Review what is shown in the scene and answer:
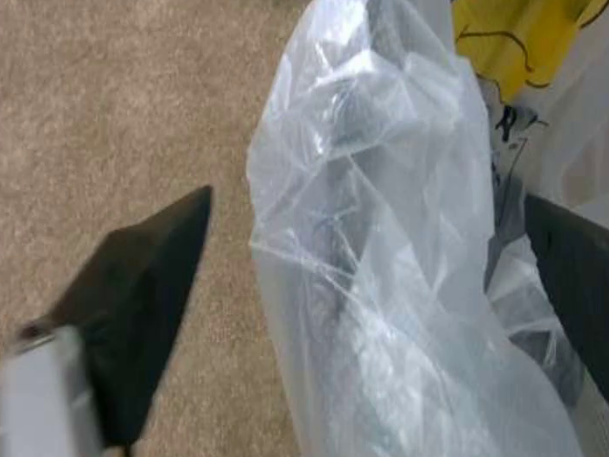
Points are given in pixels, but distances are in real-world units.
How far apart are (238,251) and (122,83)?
0.537 ft

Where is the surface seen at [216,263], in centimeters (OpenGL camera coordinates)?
(-7.4, -2.2, -35.7)

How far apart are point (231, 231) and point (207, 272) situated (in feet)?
0.106

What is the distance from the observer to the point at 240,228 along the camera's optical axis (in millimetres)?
362

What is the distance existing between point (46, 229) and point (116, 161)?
0.234 feet

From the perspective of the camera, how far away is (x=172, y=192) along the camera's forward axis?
37.0 centimetres

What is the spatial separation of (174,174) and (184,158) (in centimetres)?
1.3

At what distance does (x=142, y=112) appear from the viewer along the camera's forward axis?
384 mm

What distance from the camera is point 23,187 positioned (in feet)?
1.237

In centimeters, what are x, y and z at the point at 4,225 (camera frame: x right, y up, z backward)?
(-25.7, 0.2, -37.2)

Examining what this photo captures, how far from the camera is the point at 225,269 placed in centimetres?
35.6

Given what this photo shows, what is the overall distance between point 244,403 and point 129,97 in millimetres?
230

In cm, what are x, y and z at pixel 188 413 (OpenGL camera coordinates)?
(-9.1, -11.0, -33.9)

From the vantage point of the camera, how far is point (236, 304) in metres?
0.351

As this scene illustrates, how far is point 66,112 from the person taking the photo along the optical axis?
0.388 metres

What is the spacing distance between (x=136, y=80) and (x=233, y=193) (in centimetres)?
12.4

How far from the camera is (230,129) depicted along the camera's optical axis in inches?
14.89

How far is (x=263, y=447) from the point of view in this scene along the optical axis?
1.089ft
